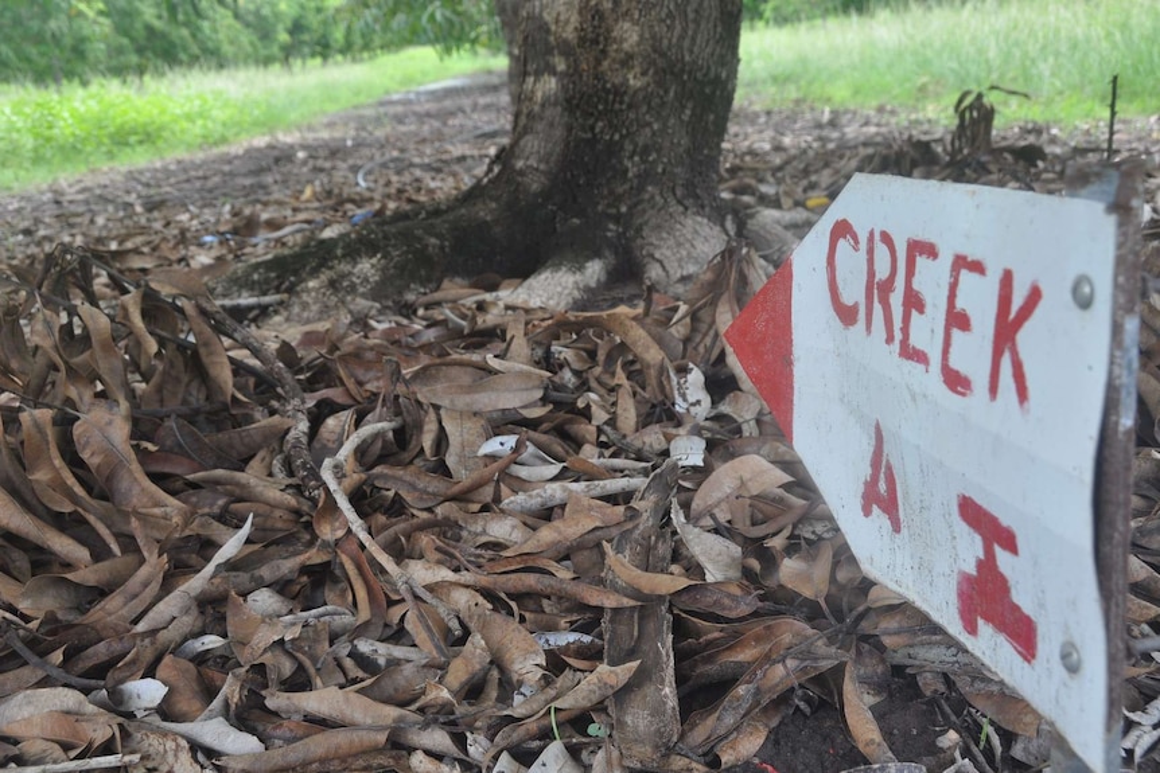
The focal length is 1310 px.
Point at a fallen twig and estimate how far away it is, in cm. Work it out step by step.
Position in the image: (361, 527)
Opposite edges: (342, 444), (436, 640)
Apparent size = √((436 - 342)² + (640 - 444)²) = 217 px
Physical size ≈ 19.2 cm
Distance = focal length · physical size / apparent size = 1310 · 19.2 / 217 = 115.9 cm
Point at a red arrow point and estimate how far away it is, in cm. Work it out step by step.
Position in the image: (770, 344)
Opposite edges: (778, 269), (790, 442)
Apparent size = √((790 - 778)² + (442 - 269)²) = 173 px
Physical size ≈ 14.2 cm
Distance = focal length · physical size / apparent size = 1310 · 14.2 / 173 = 107.5 cm
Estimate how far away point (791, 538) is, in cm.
113.3
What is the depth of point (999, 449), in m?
0.797
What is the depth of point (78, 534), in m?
1.184
